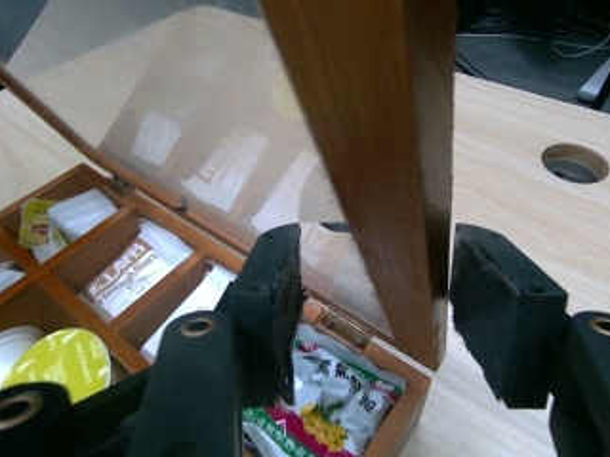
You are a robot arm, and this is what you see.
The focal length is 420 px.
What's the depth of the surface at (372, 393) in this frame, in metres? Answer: Around 0.168 metres.
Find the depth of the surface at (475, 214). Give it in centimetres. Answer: Around 28.5 centimetres.
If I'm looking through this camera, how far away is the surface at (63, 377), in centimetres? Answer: Around 18.9 centimetres.
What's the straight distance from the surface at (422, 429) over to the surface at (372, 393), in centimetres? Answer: Around 5.2 centimetres.
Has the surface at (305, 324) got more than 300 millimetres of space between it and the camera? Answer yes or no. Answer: No.
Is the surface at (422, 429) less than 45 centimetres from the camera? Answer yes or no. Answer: Yes.
